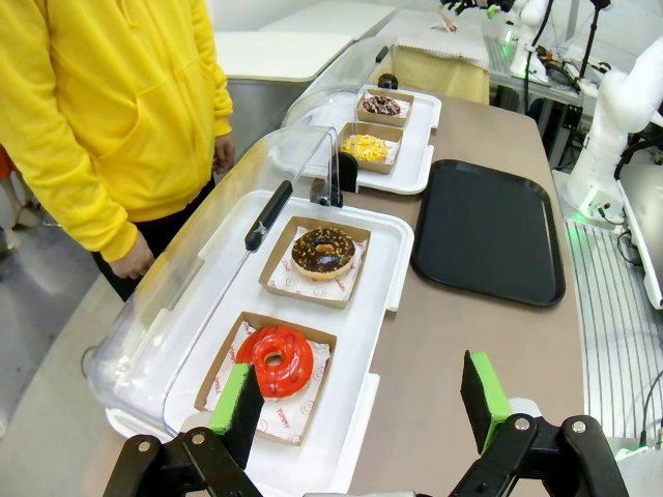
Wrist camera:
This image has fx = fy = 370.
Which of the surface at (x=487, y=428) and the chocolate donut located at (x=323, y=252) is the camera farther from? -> chocolate donut located at (x=323, y=252)
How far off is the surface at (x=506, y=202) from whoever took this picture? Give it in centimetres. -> 68
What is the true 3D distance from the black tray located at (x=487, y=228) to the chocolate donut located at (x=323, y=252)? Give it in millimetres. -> 305
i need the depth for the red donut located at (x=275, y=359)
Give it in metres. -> 0.45
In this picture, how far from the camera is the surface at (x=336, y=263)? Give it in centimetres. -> 53
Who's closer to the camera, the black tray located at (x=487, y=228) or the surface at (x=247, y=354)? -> surface at (x=247, y=354)
